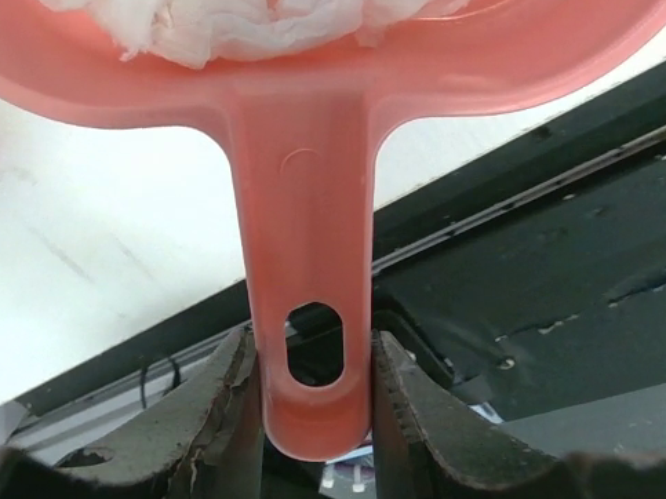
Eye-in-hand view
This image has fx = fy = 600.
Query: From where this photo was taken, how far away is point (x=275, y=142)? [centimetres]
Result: Depth: 11.0 cm.
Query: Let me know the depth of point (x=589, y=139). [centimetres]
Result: About 24.1 cm.
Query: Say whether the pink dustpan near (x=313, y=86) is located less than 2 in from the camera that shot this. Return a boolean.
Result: False
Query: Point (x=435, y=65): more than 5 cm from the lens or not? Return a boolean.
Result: True
